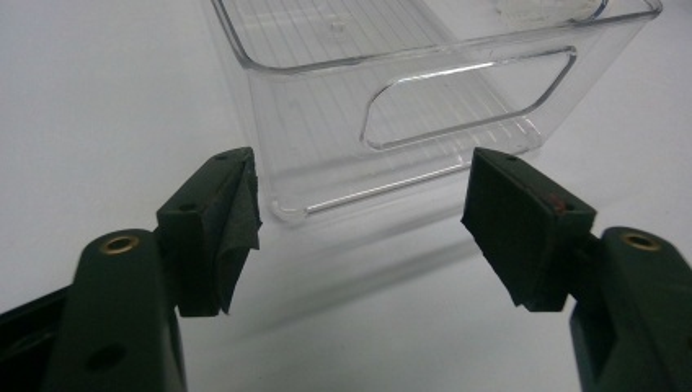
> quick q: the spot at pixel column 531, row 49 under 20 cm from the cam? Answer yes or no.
Yes.
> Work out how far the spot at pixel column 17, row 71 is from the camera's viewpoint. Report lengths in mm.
189 mm.
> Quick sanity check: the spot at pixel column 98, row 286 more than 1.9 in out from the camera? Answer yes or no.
Yes.
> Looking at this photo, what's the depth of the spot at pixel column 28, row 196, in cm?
15.0 cm.
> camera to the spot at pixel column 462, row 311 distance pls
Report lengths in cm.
14.3 cm.
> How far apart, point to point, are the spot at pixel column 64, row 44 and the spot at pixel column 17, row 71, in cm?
2.9 cm.
